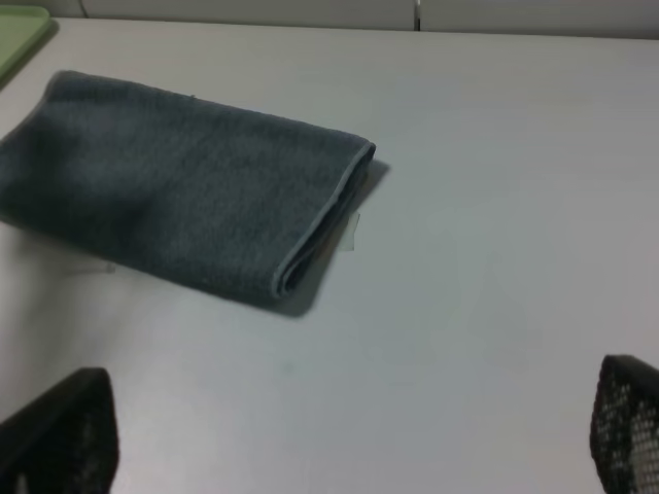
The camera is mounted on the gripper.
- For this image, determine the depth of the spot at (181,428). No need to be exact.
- About 39 cm
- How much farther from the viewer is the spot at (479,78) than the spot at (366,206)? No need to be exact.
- About 9 cm
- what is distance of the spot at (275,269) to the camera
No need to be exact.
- About 45 cm
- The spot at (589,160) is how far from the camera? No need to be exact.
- About 51 cm
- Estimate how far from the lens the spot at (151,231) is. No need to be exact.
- About 49 cm
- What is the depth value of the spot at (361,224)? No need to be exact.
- About 49 cm
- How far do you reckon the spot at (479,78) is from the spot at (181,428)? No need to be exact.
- About 41 cm
